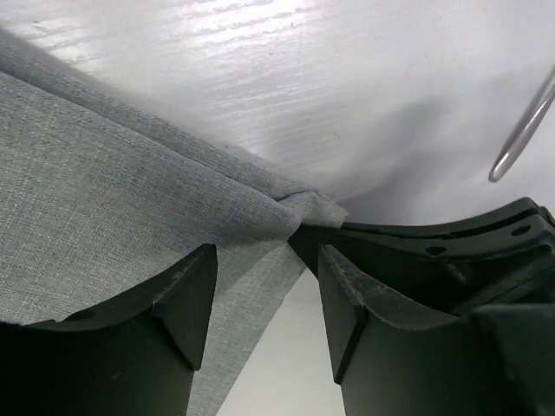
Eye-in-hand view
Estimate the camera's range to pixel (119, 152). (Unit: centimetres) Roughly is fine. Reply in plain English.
Looking through the camera, pixel (119, 152) is about 15 cm away.
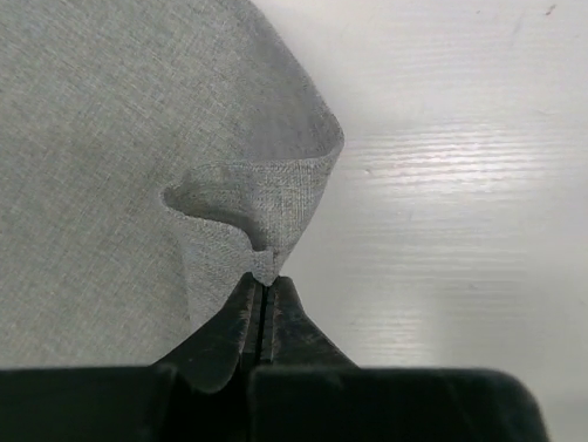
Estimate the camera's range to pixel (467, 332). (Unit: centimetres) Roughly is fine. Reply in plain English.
Looking through the camera, pixel (467, 332) is about 26 cm away.
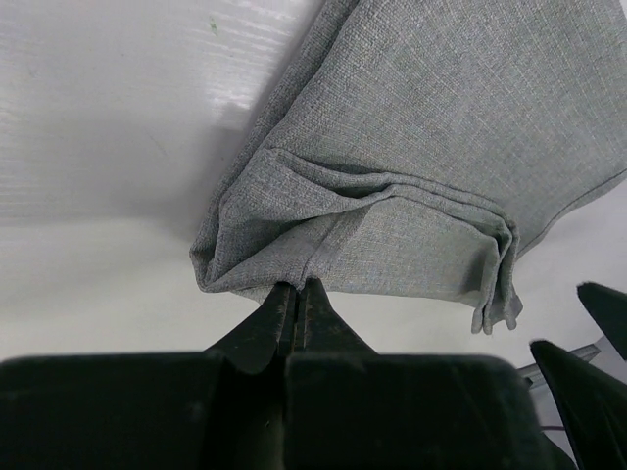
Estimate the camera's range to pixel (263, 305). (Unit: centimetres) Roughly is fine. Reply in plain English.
Looking through the camera, pixel (263, 305) is about 11 cm away.
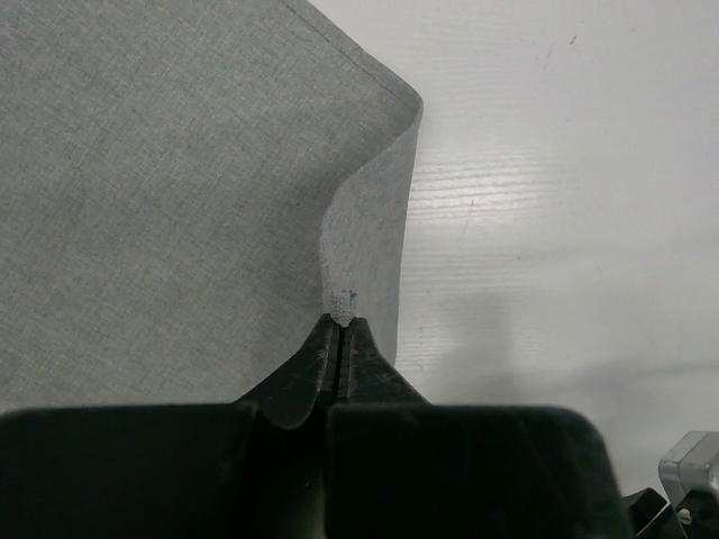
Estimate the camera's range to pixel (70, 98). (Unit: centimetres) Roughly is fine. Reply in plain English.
Looking through the camera, pixel (70, 98) is about 25 cm away.
